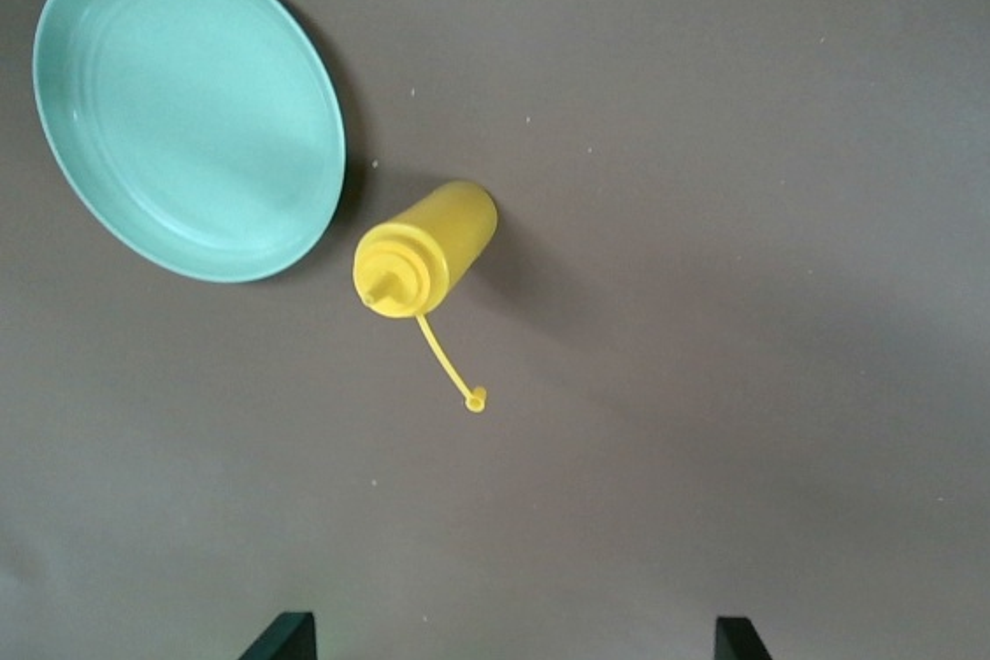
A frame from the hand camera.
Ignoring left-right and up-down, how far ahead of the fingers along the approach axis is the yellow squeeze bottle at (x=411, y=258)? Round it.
17 centimeters
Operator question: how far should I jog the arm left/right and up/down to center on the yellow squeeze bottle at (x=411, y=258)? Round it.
left 6 centimeters, up 10 centimeters
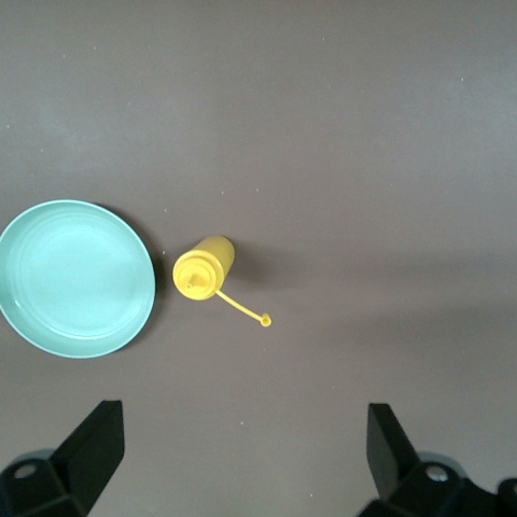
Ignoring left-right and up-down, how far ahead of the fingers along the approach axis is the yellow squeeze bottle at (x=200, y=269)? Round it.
22 centimeters
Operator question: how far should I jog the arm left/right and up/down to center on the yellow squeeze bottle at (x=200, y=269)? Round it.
left 6 centimeters, up 3 centimeters
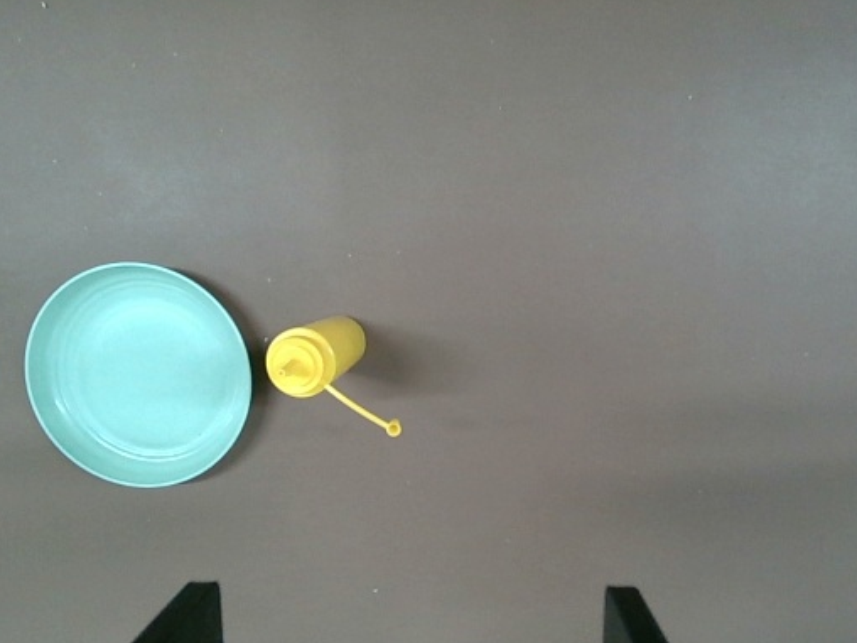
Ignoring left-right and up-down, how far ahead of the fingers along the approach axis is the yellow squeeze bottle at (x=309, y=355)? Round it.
28 centimeters
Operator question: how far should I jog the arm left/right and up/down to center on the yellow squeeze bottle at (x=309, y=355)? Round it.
left 9 centimeters, up 3 centimeters
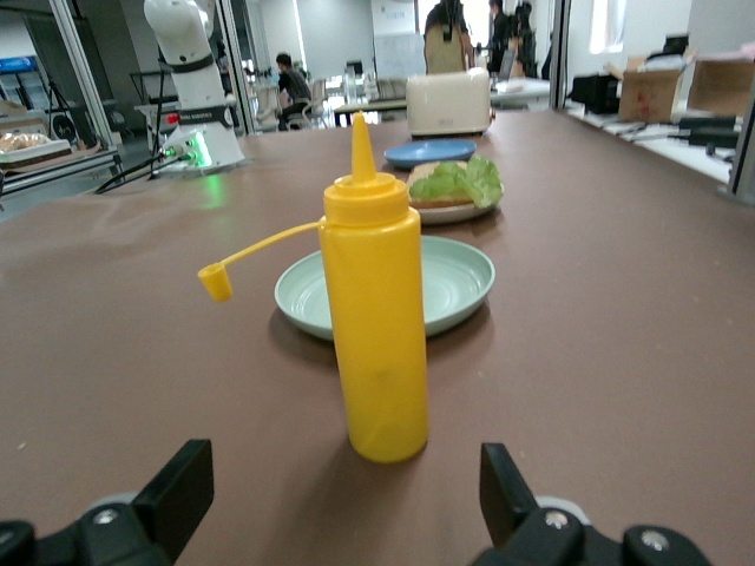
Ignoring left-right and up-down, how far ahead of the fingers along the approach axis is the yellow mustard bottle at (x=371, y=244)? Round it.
5 centimeters
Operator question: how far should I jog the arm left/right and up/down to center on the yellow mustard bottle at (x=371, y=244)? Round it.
right 1 centimeter, up 7 centimeters
